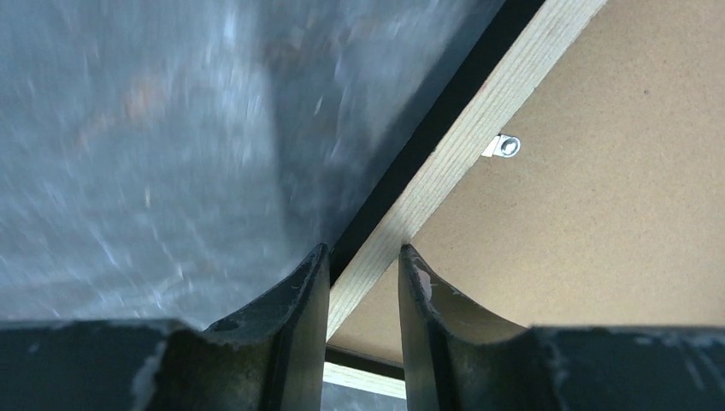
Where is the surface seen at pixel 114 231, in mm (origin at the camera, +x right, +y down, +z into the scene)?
(-97, 10, 139)

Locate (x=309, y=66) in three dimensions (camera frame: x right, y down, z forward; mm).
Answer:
(-18, -44, 115)

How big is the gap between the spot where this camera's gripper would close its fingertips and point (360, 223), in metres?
0.013

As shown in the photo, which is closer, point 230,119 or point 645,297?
point 230,119

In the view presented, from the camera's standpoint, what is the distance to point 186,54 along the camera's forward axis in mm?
108

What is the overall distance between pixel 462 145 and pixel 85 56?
116mm

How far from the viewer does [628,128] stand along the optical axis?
0.136 metres

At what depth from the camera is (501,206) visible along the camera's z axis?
0.151 meters

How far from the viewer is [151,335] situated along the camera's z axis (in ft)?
0.112

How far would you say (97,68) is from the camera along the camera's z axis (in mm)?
107

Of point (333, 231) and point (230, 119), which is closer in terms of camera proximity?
point (230, 119)

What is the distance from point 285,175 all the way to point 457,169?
61mm

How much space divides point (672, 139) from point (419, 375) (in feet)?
0.444

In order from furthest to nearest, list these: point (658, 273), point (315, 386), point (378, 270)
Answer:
point (658, 273)
point (378, 270)
point (315, 386)

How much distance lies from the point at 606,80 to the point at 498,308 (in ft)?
0.377

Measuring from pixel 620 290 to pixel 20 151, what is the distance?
0.848 ft

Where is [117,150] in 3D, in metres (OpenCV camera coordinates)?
(-0.083, -0.019, 0.122)

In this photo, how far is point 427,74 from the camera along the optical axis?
0.120 meters

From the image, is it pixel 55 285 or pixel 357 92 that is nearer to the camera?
pixel 357 92

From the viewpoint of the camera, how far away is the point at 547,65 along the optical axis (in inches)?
4.33

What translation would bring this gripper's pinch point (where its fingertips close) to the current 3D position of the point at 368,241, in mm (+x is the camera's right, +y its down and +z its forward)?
(2, -5, -11)

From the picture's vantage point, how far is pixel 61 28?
0.329 ft

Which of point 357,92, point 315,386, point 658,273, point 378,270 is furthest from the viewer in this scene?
point 658,273

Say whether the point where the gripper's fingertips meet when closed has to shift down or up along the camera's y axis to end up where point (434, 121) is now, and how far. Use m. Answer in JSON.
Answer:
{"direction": "up", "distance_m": 0.047}

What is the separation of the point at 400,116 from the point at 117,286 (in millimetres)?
136

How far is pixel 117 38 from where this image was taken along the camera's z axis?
0.103 m

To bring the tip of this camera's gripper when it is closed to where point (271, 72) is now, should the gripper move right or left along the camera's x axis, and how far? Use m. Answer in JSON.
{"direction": "left", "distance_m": 0.028}
